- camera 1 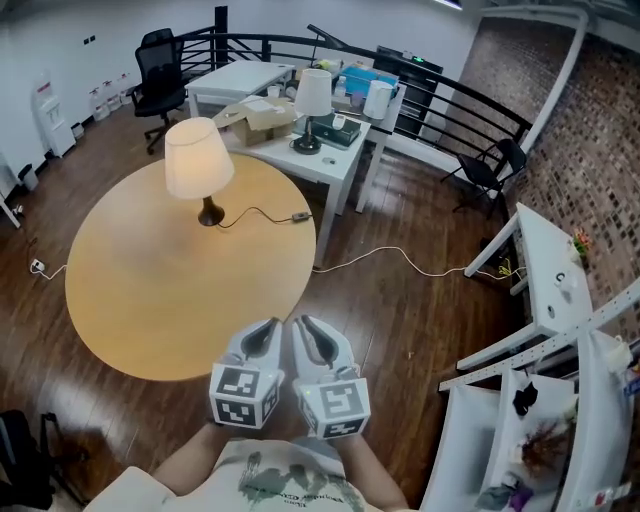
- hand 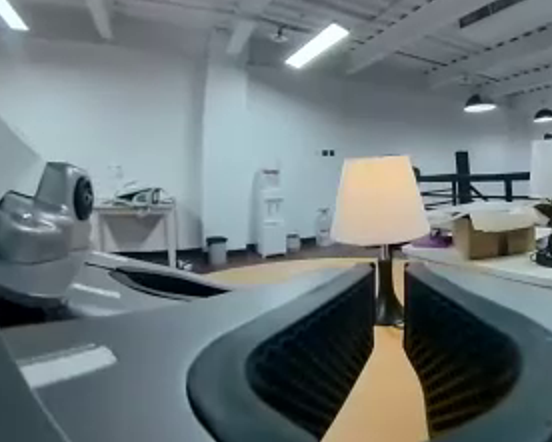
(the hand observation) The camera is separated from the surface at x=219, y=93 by 379 cm.
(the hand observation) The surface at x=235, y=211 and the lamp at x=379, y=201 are 368 cm apart.
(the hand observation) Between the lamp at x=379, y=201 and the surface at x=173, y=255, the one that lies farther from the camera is the surface at x=173, y=255.
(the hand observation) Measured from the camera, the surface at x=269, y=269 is 115 cm away.
